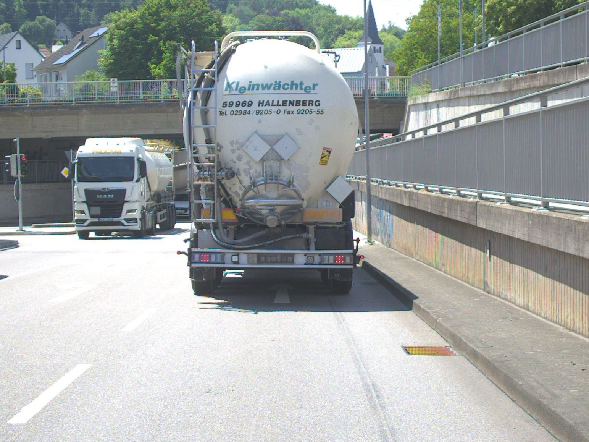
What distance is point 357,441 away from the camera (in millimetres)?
8302

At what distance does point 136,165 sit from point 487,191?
33776 mm

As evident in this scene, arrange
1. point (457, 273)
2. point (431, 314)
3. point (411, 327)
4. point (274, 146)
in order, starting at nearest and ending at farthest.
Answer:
point (411, 327), point (431, 314), point (274, 146), point (457, 273)

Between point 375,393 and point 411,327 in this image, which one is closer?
point 375,393

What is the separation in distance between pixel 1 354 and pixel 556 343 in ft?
17.4

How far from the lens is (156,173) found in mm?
50099

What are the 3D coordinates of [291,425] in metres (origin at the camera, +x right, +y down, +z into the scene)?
(-0.02, 1.38, 8.89)

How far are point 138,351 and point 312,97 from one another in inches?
236

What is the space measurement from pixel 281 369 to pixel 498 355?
193cm

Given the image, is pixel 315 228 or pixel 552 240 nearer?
pixel 552 240

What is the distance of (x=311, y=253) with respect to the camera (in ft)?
58.4

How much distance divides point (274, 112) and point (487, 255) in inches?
157

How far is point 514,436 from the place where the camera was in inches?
336

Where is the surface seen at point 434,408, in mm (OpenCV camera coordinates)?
(1021, 1358, 9562)

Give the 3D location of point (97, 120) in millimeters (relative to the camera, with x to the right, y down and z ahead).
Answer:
(-11072, -5589, 73354)

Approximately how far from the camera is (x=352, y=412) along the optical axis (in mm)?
9327

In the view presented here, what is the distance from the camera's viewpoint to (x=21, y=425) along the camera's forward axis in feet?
28.7

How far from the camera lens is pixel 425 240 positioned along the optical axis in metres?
28.3

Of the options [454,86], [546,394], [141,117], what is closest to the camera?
[546,394]

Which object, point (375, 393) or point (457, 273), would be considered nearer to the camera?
point (375, 393)

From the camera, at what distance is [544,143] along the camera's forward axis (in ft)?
49.2

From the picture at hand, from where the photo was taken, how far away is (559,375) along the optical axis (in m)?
10.2

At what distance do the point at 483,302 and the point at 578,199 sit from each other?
388 cm
